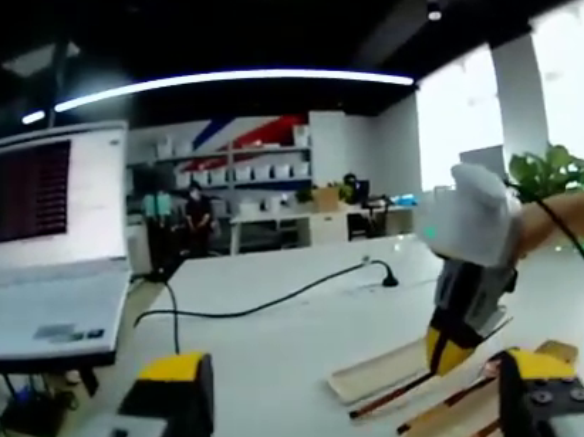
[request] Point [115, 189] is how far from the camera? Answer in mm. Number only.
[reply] 415
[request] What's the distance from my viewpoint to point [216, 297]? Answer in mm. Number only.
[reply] 649
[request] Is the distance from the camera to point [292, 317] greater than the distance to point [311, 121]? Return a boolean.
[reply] false
